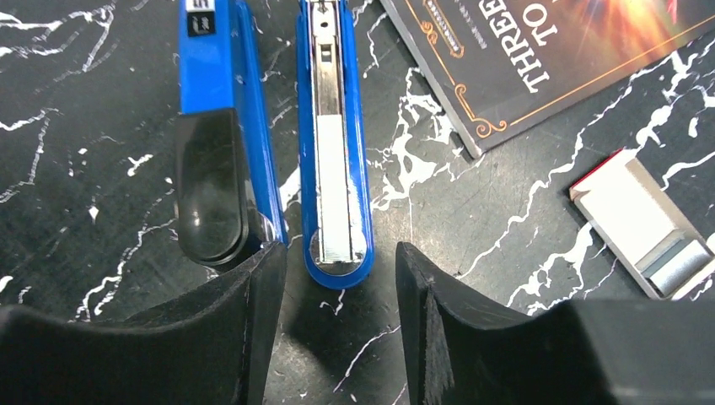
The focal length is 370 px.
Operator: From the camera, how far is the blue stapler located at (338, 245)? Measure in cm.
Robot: 16.6 cm
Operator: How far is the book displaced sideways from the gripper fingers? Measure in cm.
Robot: 9.7 cm right
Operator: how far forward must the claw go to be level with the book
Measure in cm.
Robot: 10.7 cm
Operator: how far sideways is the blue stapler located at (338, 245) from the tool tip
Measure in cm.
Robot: 0.1 cm left
